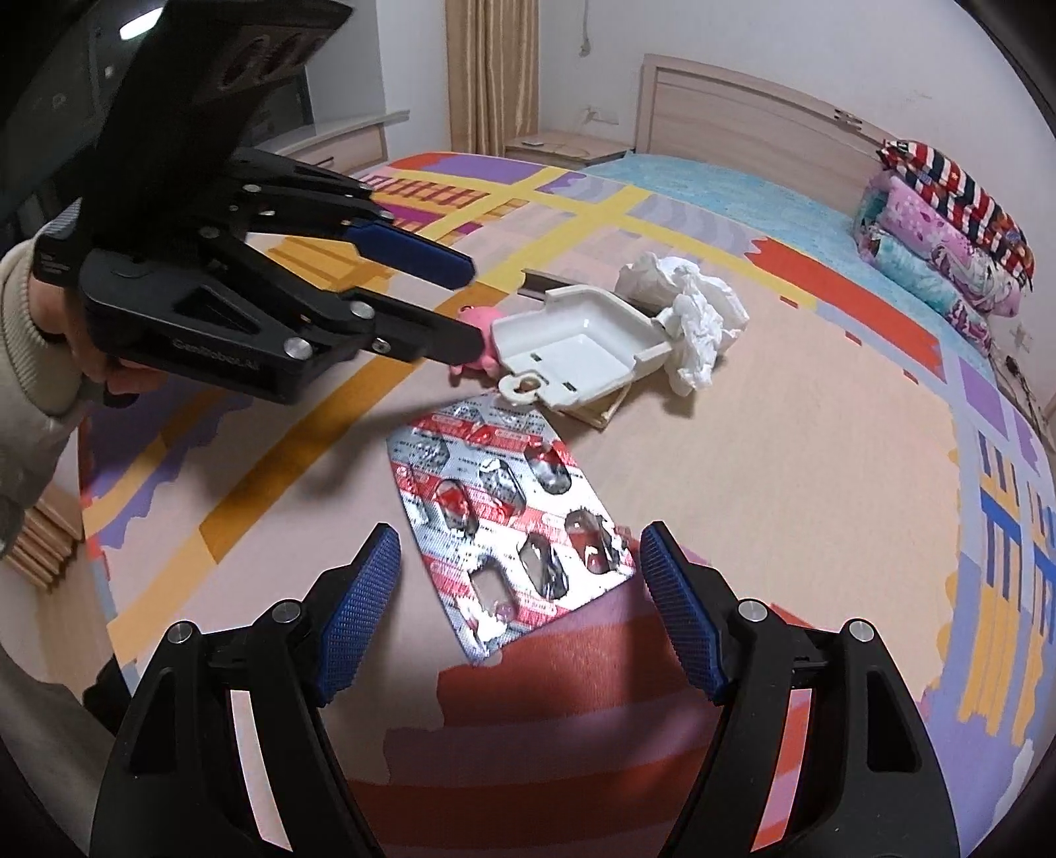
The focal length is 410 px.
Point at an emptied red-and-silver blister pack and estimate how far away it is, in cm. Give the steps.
Location: (509, 522)
Edges: (420, 557), (588, 479)
Apparent size = √((588 - 420)² + (557 - 479)²) = 185 px
Physical size ≈ 6.0 cm
Distance from the camera = focal length × physical size / apparent size = 410 × 6.0 / 185 = 13.3 cm
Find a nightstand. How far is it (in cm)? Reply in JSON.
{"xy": [561, 146], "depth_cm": 151.6}
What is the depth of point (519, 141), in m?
1.575
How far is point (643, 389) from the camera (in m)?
0.170
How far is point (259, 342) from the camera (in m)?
0.082
